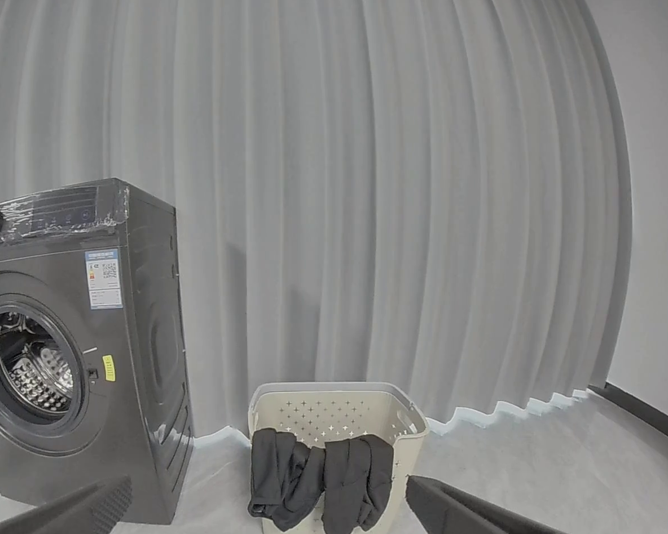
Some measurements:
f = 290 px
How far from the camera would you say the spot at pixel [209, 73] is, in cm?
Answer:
Approx. 86.2 cm
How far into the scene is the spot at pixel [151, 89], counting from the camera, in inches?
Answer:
Approx. 32.5 in
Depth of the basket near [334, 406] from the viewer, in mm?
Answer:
Approx. 743 mm
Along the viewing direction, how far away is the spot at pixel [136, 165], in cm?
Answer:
Approx. 82.0 cm
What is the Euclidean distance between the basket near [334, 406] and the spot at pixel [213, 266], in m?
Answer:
Approx. 0.586 m
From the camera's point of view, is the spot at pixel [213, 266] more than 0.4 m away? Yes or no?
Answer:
Yes
